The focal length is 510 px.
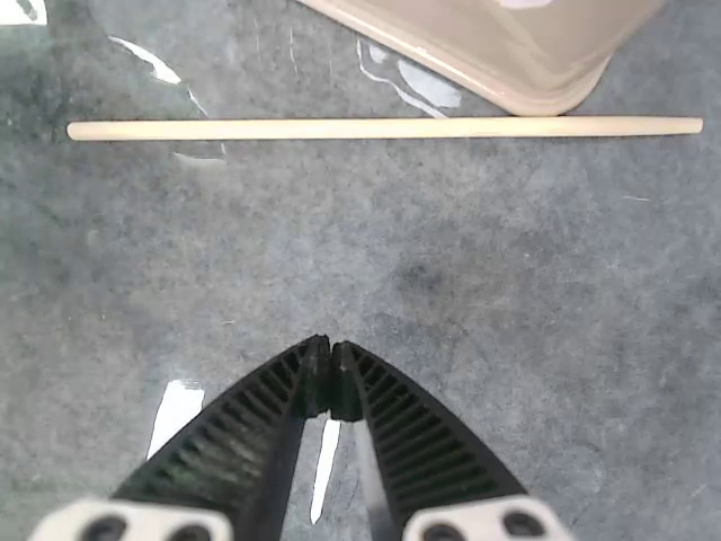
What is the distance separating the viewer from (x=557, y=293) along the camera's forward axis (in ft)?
0.51

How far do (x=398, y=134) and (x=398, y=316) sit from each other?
0.06 metres

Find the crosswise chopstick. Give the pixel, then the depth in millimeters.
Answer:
[383,130], 161 millimeters

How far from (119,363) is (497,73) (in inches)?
5.97

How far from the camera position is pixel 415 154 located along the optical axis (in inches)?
6.31

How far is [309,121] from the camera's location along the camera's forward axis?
0.535ft

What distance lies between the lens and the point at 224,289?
0.17 m

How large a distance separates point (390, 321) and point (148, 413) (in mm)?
85

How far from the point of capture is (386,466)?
87 millimetres

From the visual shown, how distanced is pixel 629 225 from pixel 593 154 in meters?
0.02

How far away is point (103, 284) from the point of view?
0.559 feet

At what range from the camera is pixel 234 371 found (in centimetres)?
16.6

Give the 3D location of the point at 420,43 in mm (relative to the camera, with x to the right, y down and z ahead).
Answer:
(20, -68, 159)

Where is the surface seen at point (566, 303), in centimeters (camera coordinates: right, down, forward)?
(6.4, 1.2, 15.6)

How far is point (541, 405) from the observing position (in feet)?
0.52
